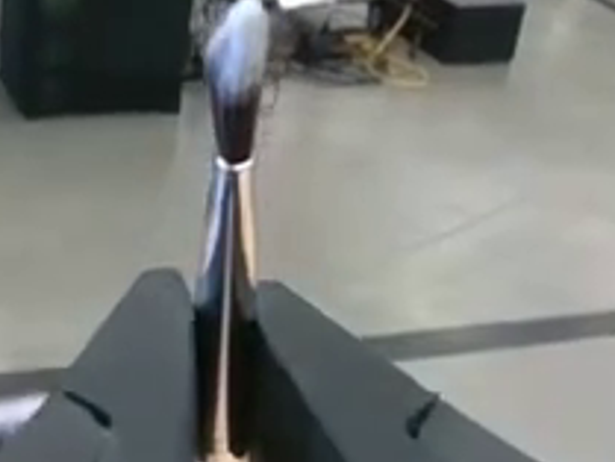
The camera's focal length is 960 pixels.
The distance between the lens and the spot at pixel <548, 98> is 3.0 m.
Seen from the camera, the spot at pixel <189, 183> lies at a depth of 2.2 m.
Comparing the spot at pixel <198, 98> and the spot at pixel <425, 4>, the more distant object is the spot at pixel <425, 4>.
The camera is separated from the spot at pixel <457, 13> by 3.1 m.
